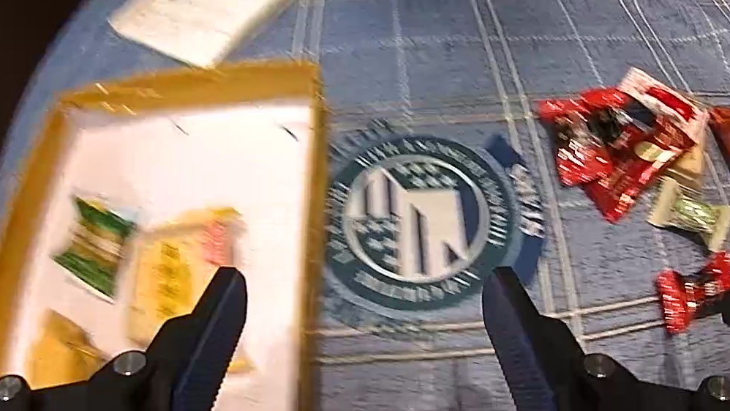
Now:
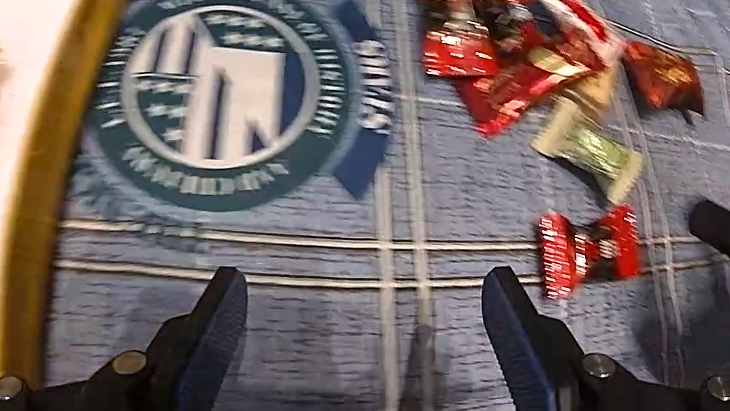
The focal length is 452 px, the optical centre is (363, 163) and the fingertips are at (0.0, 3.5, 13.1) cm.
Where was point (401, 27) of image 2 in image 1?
[537, 150]
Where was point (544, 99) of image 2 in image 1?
[652, 182]
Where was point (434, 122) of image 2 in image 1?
[573, 220]
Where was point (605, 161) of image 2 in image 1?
[702, 220]
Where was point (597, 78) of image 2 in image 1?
[690, 152]
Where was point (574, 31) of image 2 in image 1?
[666, 120]
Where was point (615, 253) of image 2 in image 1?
[718, 290]
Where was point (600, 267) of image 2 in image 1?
[707, 303]
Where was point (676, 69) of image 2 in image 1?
out of view
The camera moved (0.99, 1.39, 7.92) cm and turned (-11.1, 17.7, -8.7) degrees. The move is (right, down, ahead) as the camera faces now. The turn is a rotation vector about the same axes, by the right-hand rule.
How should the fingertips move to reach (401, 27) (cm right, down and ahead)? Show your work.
Match in image 1: (537, 150)
Lens distortion: too large to triangulate
Depth by eye ~ 22.2 cm
Right of the camera ~ 1.9 cm
Down from the camera ~ -6.9 cm
Offset = (right, down, depth) - fingertips = (1.9, -6.9, 22.2) - (0.0, 3.5, 13.1) = (1.9, -10.4, 9.1) cm
Is that point where the fingertips would close? no
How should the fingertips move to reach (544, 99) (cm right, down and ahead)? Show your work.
Match in image 1: (652, 182)
Lens distortion: too large to triangulate
Depth by eye ~ 21.9 cm
Right of the camera ~ 9.4 cm
Down from the camera ~ -3.3 cm
Offset = (right, down, depth) - fingertips = (9.4, -3.3, 21.9) - (0.0, 3.5, 13.1) = (9.4, -6.8, 8.8) cm
Is that point where the fingertips would close? no
